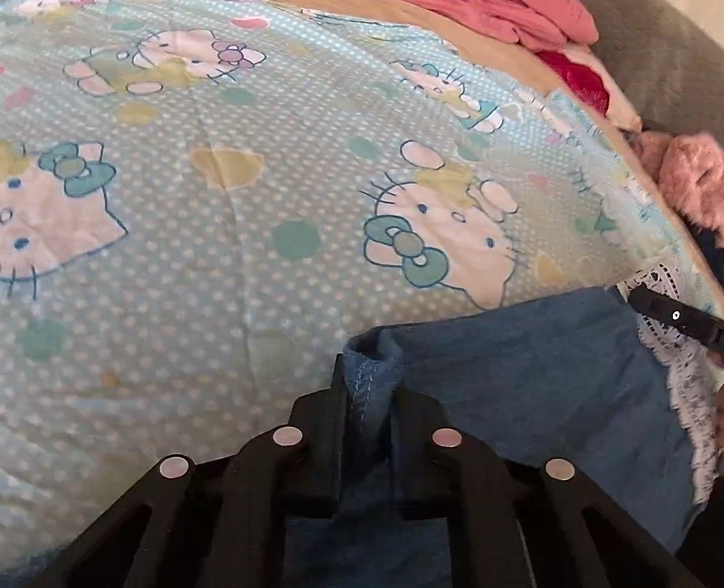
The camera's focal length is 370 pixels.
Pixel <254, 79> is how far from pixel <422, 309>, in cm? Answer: Estimated: 16.9 centimetres.
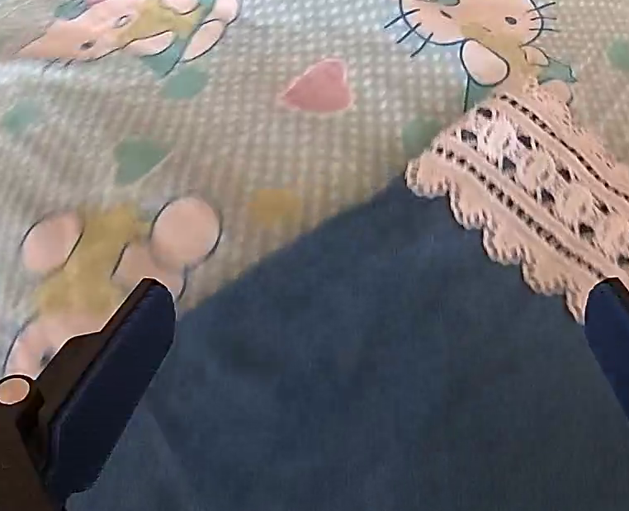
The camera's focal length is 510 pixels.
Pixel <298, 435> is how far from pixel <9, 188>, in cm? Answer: Estimated: 16.7 centimetres.
